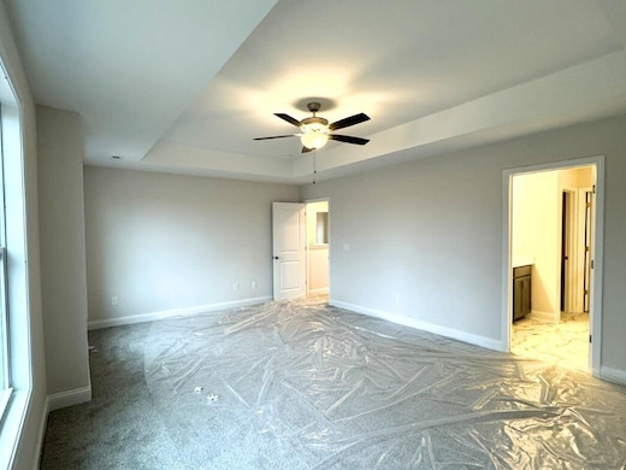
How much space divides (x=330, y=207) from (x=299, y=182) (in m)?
0.91

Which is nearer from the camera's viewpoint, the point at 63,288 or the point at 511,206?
the point at 63,288

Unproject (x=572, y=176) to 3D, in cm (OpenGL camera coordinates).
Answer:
(407, 92, -535)

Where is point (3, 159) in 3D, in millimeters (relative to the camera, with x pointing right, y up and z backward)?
(-1824, 443, -1823)

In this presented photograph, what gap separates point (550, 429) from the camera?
7.61 ft

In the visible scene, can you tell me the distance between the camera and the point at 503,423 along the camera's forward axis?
7.80ft

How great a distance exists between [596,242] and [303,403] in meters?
3.10

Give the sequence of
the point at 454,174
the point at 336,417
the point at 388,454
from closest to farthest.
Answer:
the point at 388,454 → the point at 336,417 → the point at 454,174

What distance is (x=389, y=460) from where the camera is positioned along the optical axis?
1.99 m

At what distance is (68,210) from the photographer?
255 centimetres

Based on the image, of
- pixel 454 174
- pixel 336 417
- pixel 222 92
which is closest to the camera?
pixel 336 417

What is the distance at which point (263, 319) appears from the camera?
5057mm

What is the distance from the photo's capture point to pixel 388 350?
380 cm

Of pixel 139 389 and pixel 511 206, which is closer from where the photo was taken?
pixel 139 389

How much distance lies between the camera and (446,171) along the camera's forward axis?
171 inches

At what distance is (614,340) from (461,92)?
105 inches

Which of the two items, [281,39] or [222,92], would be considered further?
[222,92]

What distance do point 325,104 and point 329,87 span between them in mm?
361

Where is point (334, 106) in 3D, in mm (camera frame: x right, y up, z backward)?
(203, 1302, -3328)

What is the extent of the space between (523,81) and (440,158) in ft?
4.95

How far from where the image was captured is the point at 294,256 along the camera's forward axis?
669 cm

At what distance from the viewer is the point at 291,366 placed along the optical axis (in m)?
3.30

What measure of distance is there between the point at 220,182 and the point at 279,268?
2.01 metres
